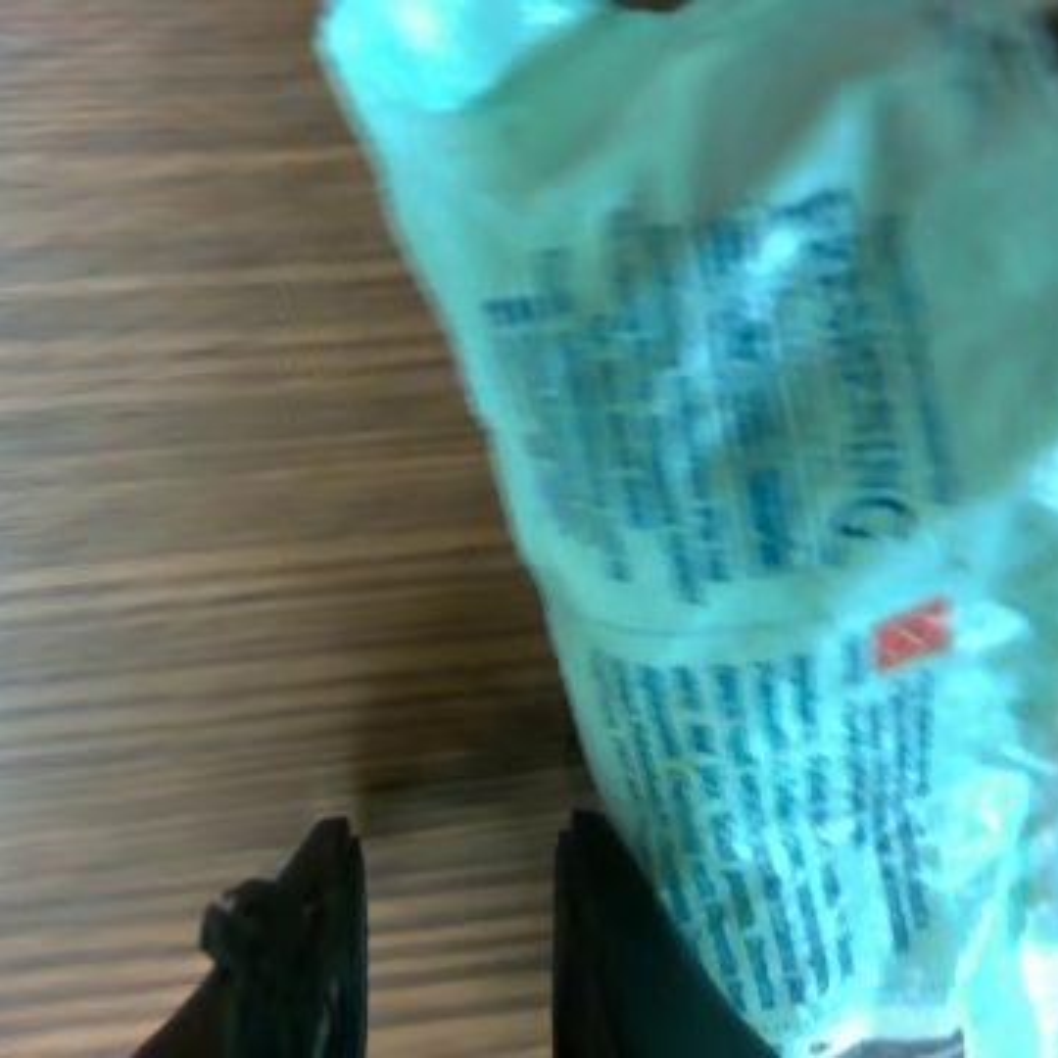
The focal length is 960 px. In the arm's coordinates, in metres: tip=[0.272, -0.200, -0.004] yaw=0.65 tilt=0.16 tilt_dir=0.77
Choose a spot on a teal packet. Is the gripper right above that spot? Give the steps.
Teal packet: at (918, 310)
Spot straight below the gripper: (442, 798)
Offset right in the image: about 0.036 m
Offset up in the image: about 0.056 m
Image right, in the arm's axes = (cos(yaw), sin(yaw)) = (cos(0.65), sin(0.65)) = (0.796, 0.605)
Image up, in the arm's axes = (-sin(yaw), cos(yaw)) = (-0.605, 0.796)
Move = offset right * image right + offset up * image up = 0.036 * (0.796, 0.605) + 0.056 * (-0.605, 0.796) = (-0.005, 0.066) m
Goal = tip + move = (0.272, -0.200) + (-0.005, 0.066) = (0.267, -0.134) m
Length of the move = sqrt((-0.005)^2 + 0.066^2) = 0.066 m
Lined up (within 0.02 m)? 0.066 >= 0.02, so no
